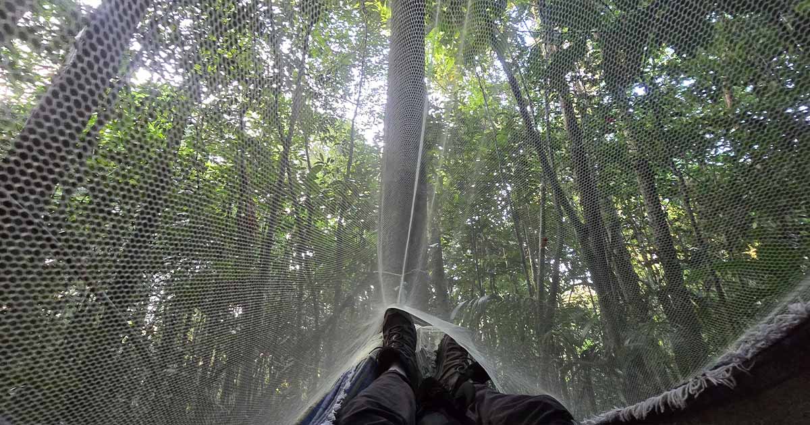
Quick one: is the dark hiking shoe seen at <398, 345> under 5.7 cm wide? No
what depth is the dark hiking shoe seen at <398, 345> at Around 125.7 cm.
